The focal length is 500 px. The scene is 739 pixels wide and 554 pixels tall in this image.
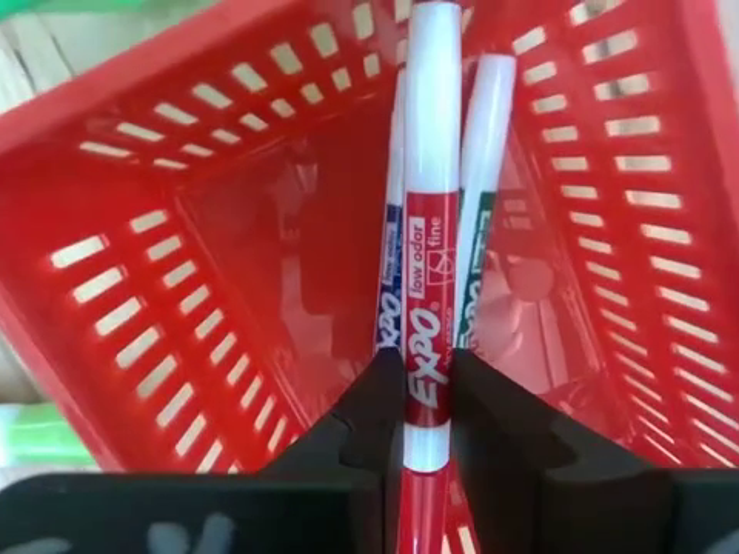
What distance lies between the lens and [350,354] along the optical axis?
5.56 inches

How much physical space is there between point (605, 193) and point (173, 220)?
0.326ft

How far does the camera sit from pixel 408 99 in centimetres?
8.7

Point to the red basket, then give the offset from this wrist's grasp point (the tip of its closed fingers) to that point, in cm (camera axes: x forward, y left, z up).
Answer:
[205, 216], offset (2.0, 5.4, 3.5)

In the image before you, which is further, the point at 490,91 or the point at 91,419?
the point at 490,91

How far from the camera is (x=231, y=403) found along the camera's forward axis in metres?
0.121

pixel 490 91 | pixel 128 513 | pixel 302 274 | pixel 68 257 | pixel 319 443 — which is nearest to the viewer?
pixel 128 513

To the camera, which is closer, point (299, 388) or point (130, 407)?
point (130, 407)

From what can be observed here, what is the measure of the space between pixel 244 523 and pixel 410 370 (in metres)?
0.063

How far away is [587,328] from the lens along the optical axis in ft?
0.456

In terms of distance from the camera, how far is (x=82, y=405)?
0.266 ft

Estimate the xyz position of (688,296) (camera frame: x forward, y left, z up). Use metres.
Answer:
(0.095, -0.062, -0.004)

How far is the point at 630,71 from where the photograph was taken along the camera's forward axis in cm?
8.4

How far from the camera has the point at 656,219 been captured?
3.71 inches

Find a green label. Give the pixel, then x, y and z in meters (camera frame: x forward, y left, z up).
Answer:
[487, 200], at (0.113, -0.027, 0.017)

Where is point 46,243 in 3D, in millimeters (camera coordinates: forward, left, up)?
(83, 54, 6)

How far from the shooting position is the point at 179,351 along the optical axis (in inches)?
4.25

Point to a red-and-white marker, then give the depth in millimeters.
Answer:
(421, 183), 88 millimeters

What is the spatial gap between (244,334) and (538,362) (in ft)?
0.274

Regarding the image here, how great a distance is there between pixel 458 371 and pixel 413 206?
0.032 meters
